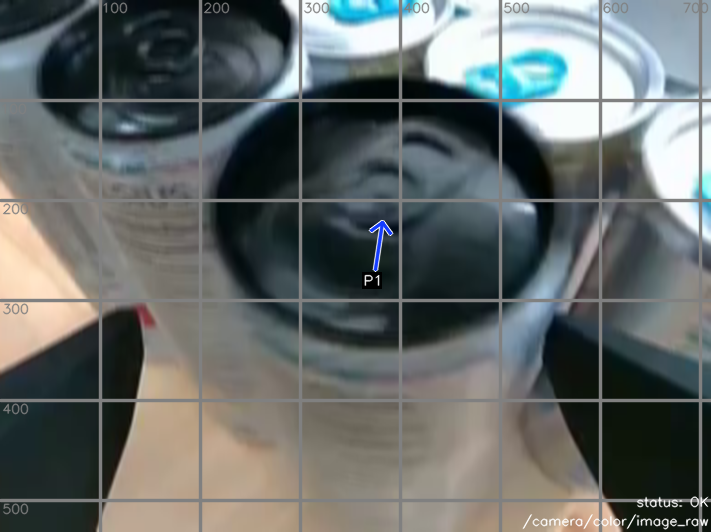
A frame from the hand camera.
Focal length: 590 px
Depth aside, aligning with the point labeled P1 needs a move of 2 mm right and 26 mm up.
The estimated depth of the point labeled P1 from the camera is 89 mm.
